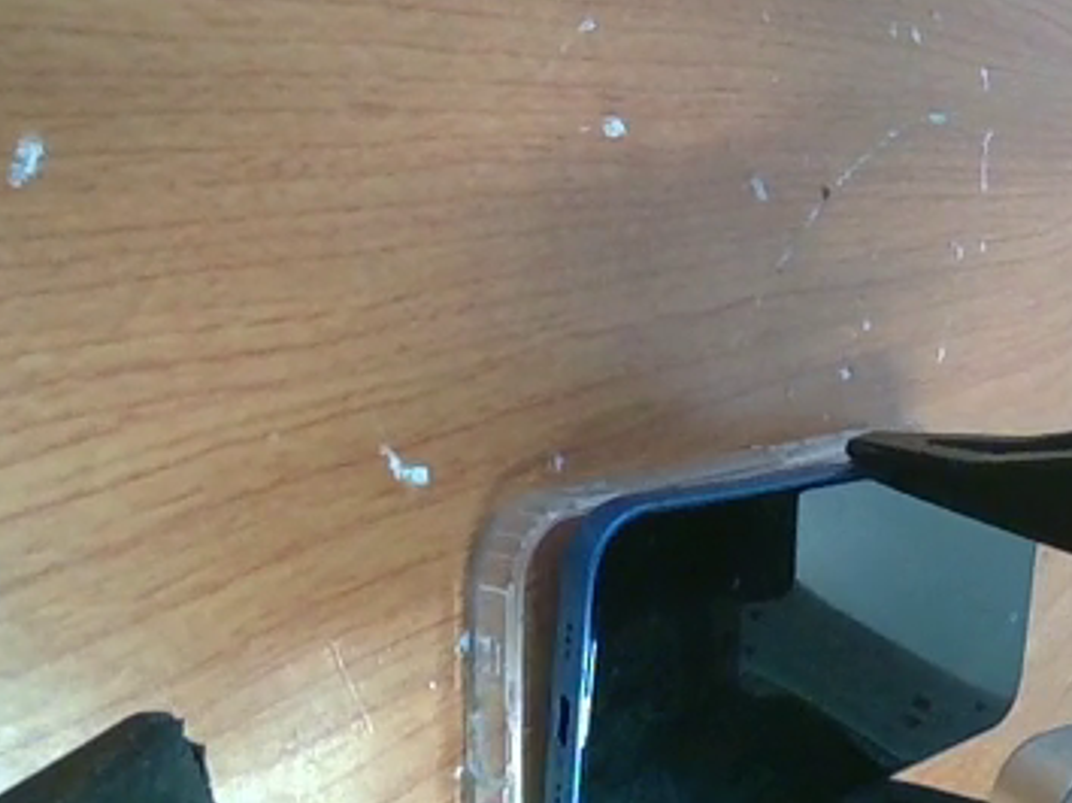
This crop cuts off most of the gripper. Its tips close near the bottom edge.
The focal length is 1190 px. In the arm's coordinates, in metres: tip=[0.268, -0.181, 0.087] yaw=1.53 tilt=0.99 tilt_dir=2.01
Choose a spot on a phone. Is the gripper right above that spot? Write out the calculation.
Phone: pixel (779, 637)
Going straight down, the gripper lands at: (129, 626)
Offset right in the image ≈ 0.124 m
Offset up in the image ≈ -0.026 m
Image right, in the arm's axes = (cos(yaw), sin(yaw)) = (cos(1.53), sin(1.53)) = (0.041, 0.999)
Image up, in the arm's axes = (-sin(yaw), cos(yaw)) = (-0.999, 0.041)
Move = offset right × image right + offset up × image up = 0.124 × (0.041, 0.999) + (-0.026) × (-0.999, 0.041) = (0.031, 0.123) m
New position = tip + move = (0.268, -0.181) + (0.031, 0.123) = (0.299, -0.058) m
Distance to move = √(0.031² + 0.123²) = 0.127 m
Lined up (within 0.02 m)? 0.127 ≥ 0.02, so no
